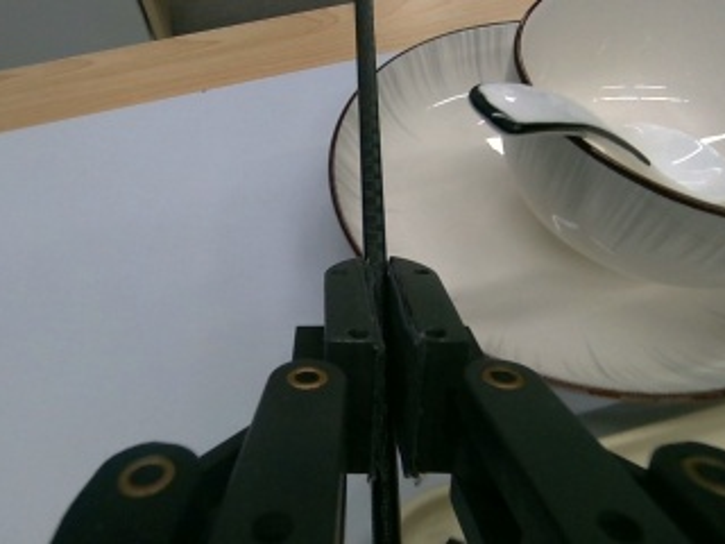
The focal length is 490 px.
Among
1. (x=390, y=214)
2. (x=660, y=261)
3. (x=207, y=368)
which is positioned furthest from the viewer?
(x=390, y=214)

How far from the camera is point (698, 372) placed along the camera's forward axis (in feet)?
0.48

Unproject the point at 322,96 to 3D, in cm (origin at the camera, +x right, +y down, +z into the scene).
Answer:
(-2.1, -9.1, 25.5)

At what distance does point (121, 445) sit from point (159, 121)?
0.16 meters

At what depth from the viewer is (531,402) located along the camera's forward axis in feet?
0.21

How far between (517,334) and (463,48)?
0.14 m

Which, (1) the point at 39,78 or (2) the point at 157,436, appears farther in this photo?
(1) the point at 39,78

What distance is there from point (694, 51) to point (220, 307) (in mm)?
195

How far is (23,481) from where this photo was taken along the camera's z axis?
14.9 centimetres

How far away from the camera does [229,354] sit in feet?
0.57

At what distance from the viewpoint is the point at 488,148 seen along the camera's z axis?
0.22 meters

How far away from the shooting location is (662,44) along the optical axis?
7.19 inches

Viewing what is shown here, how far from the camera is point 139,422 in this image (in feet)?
0.53

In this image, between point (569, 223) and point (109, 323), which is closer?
point (569, 223)

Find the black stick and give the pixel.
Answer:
[368, 137]

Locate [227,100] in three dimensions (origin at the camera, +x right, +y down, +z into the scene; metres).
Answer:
(-0.071, -0.090, 0.254)

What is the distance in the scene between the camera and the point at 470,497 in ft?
0.23

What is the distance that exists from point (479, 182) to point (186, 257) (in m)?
0.13
